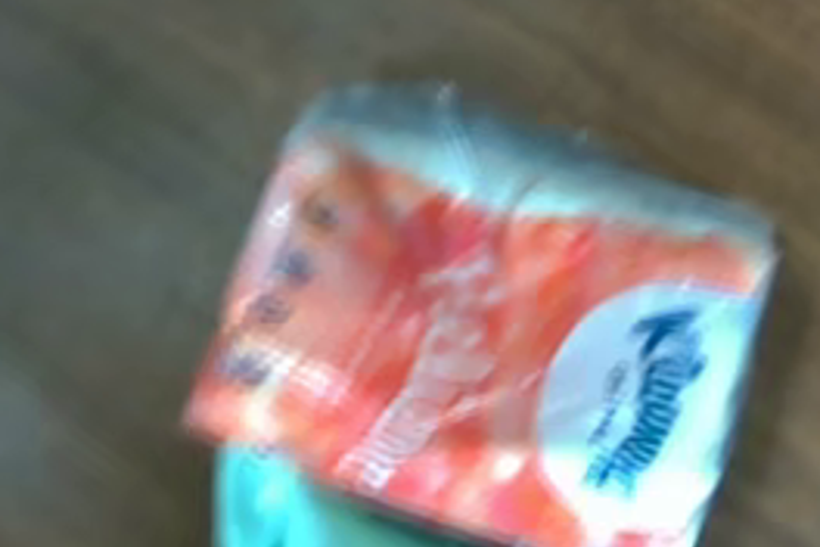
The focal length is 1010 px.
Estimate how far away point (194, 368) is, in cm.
17.8
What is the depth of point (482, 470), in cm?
14.0
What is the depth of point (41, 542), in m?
0.187
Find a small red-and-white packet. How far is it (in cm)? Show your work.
Location: (495, 296)
Edges: (252, 233), (732, 423)
Size in pixels = √((732 − 252)² + (423 − 233)²) = 516 px
Real size ≈ 7.1 cm
Distance from the camera = focal length × real size ÷ size in pixels = 1010 × 7.1 ÷ 516 = 13.9 cm
